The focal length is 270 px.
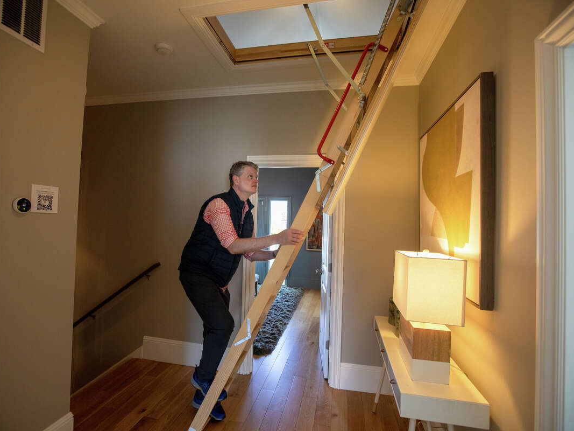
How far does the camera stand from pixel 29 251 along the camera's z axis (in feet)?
4.93

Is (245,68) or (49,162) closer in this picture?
(49,162)

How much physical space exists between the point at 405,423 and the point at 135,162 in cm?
332

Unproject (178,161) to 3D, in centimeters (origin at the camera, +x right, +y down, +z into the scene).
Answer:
(-113, -56, 280)

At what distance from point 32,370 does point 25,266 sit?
0.60m

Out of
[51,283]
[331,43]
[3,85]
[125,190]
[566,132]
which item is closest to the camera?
[566,132]

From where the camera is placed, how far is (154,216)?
2.82 m

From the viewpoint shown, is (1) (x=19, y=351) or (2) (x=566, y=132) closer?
(2) (x=566, y=132)

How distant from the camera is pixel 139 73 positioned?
2.44m

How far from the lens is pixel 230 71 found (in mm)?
2399

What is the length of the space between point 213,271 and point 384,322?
132 cm

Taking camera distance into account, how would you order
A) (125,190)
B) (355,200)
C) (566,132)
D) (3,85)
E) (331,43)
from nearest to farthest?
(566,132)
(3,85)
(331,43)
(355,200)
(125,190)

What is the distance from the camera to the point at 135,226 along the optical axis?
2.85 meters

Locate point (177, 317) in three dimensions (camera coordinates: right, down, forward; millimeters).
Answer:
(-1111, 1025, 2738)

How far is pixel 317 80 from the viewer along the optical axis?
8.08 ft

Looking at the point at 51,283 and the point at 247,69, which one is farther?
the point at 247,69

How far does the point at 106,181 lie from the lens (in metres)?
2.94

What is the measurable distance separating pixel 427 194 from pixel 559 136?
3.86ft

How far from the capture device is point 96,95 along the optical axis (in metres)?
2.90

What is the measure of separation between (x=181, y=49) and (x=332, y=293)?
2.36 metres

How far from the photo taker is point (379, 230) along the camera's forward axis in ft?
7.84

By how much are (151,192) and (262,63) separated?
5.54 feet

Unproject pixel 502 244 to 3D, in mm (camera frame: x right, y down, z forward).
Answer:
(871, 117, 1130)
